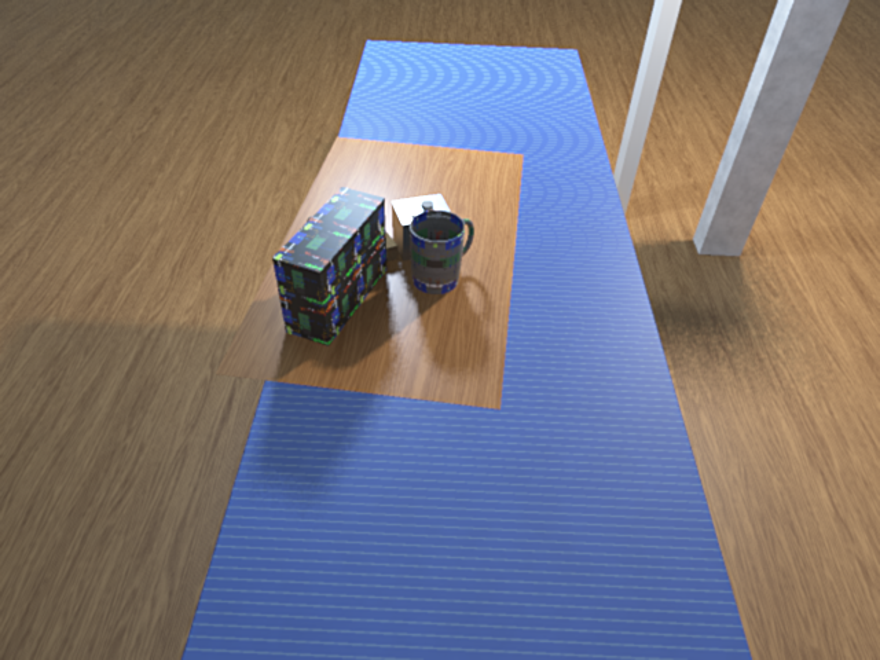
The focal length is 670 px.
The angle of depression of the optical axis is 44 degrees.
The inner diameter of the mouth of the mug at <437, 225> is 8.2 centimetres.
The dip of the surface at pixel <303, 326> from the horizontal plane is 90 degrees.
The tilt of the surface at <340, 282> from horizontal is 90 degrees.
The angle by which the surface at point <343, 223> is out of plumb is 90 degrees.
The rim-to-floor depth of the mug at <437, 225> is 10.1 centimetres.
